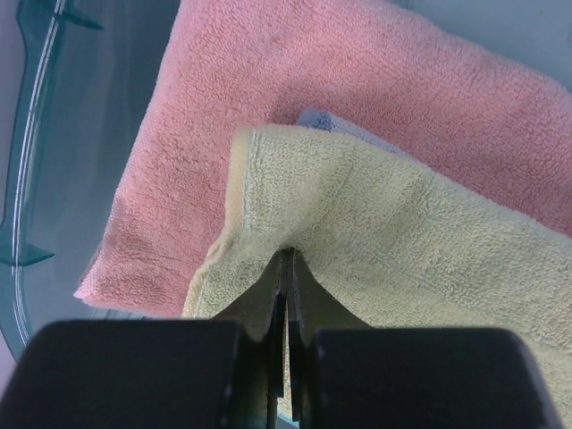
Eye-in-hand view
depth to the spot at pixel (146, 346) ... 3 cm
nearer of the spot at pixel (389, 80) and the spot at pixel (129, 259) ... the spot at pixel (389, 80)
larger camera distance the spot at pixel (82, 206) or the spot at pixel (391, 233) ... the spot at pixel (82, 206)
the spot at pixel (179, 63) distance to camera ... 13 cm
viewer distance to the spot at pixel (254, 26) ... 12 cm
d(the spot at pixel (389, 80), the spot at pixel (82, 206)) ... 14 cm
